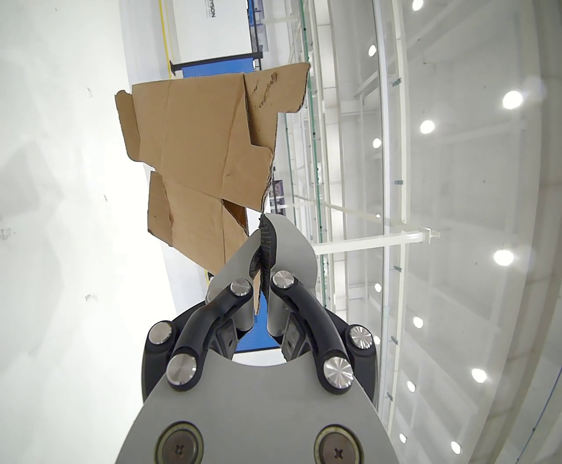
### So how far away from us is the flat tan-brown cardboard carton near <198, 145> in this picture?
16.1 cm

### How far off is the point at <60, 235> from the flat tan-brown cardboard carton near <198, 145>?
23.9 cm

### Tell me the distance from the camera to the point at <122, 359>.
33.1 cm

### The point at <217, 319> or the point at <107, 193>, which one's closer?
The point at <217, 319>

